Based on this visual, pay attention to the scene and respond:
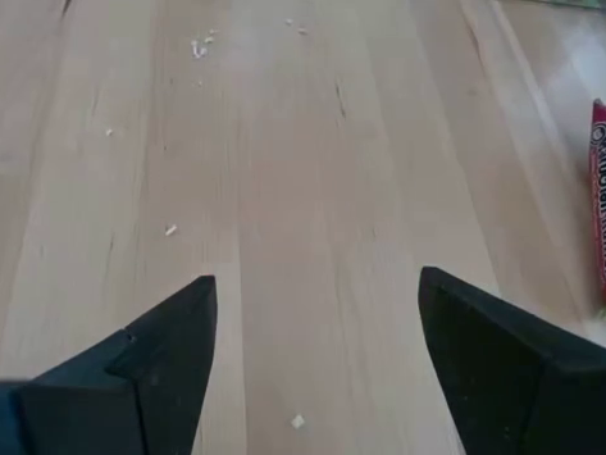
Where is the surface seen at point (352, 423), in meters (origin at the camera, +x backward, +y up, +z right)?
(-0.174, -0.081, 0.020)

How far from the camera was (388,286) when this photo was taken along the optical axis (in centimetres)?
21.0

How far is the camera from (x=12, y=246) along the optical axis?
16.3 centimetres

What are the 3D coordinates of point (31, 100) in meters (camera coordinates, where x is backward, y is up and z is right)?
(-0.195, 0.063, -0.135)

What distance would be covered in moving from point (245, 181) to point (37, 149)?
0.325 ft

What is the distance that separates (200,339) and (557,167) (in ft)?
0.94

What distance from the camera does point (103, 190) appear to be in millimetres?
186

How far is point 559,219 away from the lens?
10.52 inches

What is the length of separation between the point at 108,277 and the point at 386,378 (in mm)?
129

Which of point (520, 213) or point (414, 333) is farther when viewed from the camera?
point (520, 213)

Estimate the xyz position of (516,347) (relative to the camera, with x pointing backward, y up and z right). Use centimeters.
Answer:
(-7.2, -2.0, 3.6)

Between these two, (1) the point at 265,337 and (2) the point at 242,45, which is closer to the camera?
(1) the point at 265,337

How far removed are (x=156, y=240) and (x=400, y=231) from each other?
0.411ft

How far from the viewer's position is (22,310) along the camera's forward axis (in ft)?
0.50

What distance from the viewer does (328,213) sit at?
0.715ft

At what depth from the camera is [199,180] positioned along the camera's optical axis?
0.20m

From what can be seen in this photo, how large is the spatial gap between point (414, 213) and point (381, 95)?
0.09m

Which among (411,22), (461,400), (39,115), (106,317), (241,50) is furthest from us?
(411,22)

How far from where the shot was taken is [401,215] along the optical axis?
0.23m

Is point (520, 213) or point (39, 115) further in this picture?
point (520, 213)

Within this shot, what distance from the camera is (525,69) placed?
33.1 centimetres

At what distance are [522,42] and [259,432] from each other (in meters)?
0.35

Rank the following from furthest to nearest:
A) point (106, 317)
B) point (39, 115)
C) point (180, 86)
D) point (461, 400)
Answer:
1. point (180, 86)
2. point (39, 115)
3. point (106, 317)
4. point (461, 400)
